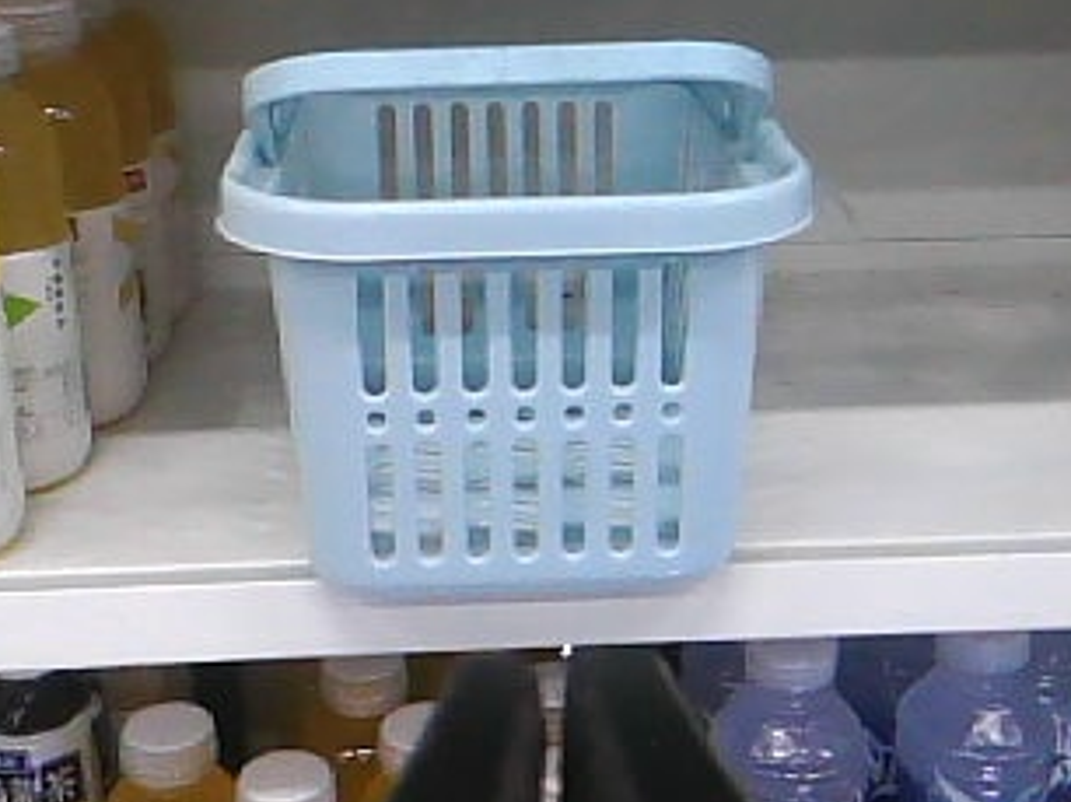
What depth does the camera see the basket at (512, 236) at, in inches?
About 21.3 in.
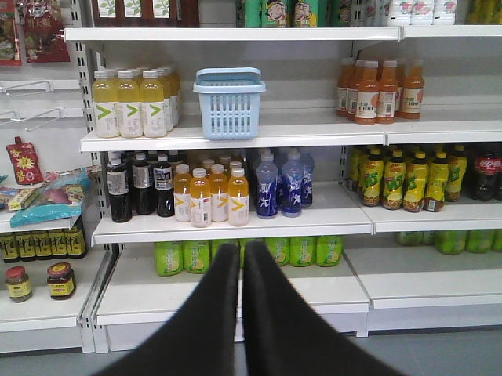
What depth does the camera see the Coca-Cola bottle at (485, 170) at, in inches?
About 54.0 in.
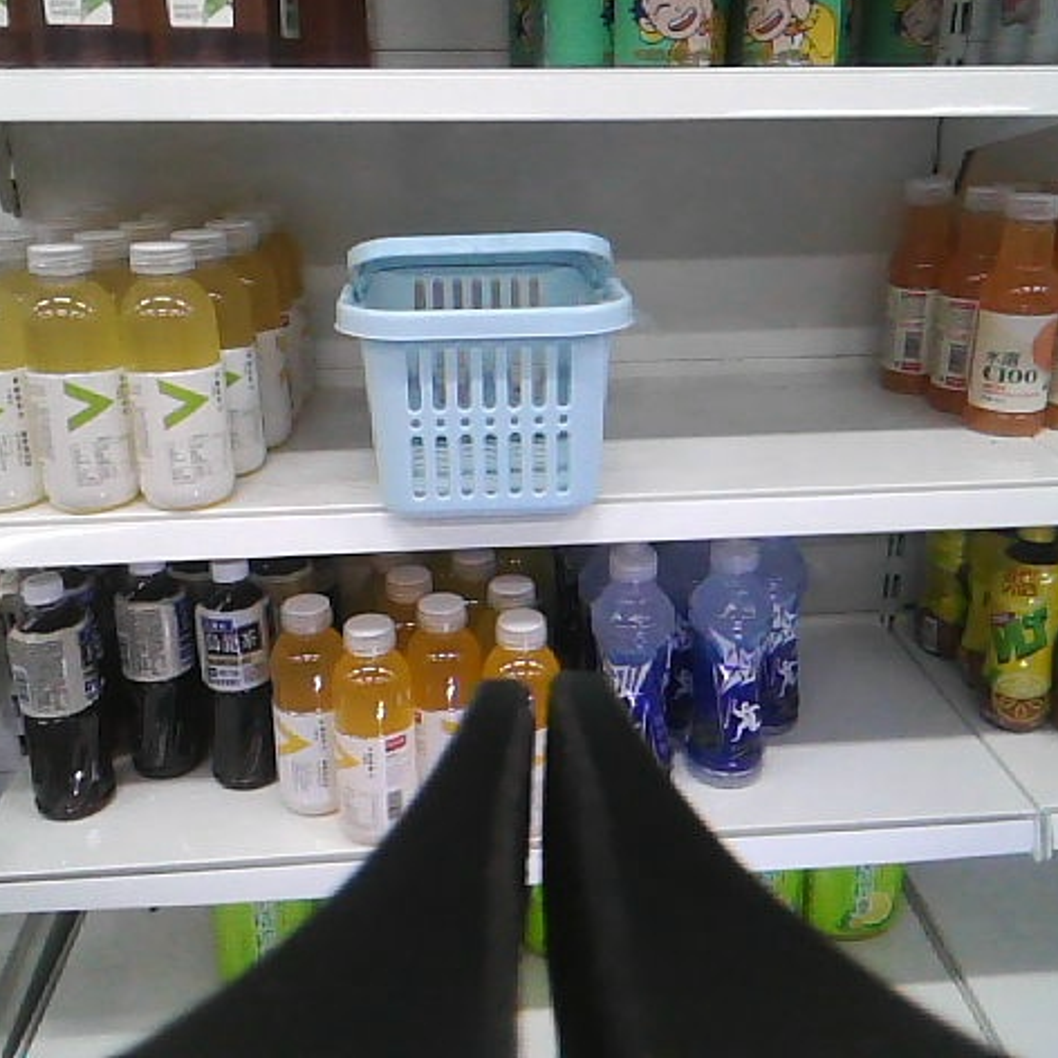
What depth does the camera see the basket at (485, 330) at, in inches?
About 27.6 in.
